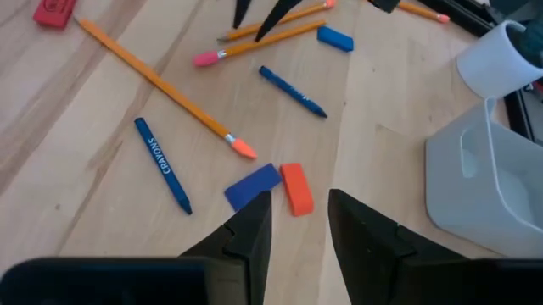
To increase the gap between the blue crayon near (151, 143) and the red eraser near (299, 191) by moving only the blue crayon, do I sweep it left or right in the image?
left
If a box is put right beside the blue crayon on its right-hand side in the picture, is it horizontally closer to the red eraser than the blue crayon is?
yes
